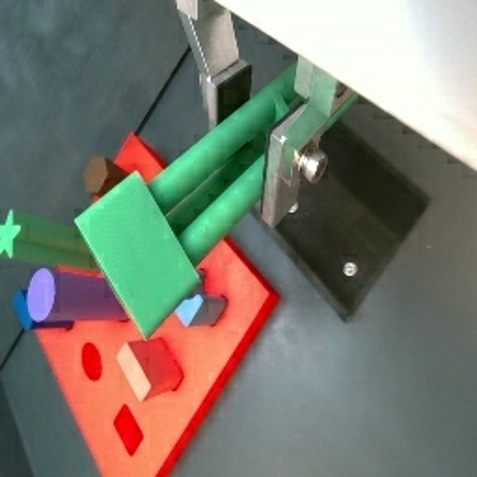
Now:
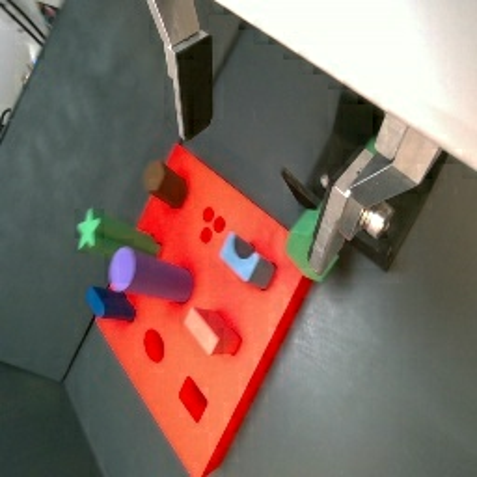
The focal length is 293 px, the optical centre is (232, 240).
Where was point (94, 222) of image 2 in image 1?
[13, 228]
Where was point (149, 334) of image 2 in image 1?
[88, 348]
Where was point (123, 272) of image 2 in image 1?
[40, 302]
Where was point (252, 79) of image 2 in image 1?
hidden
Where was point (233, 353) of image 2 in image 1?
[174, 388]
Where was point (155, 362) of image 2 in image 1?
[92, 379]
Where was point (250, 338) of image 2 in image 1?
[192, 377]
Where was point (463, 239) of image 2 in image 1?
[431, 302]
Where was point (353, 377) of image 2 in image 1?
[300, 428]
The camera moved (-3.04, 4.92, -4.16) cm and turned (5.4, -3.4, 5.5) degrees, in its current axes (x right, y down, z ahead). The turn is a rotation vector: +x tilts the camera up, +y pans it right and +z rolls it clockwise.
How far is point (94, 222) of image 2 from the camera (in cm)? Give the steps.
Match in image 1: (13, 228)
Lens distortion: small
With the camera's turn undone = (13, 228) rotated by (-5.4, 3.4, -5.5) degrees = (39, 275)
Shift in x = 39 - 94 = -55 px
Pixels from centre = 39 - 232 = -193 px
Depth = (focal length * move right - pixels from centre * move ahead) / shift = (293 * (-3.04) - (-193) * (-4.16)) / (-55) = (-890.72 - 802.88) / (-55) = -1693.6 / (-55) = 30.8 cm
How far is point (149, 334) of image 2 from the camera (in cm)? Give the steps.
Match in image 1: (88, 348)
Lens distortion: small, but non-square pixels can throw off triangulation
Depth by eye ≈ 38.8 cm
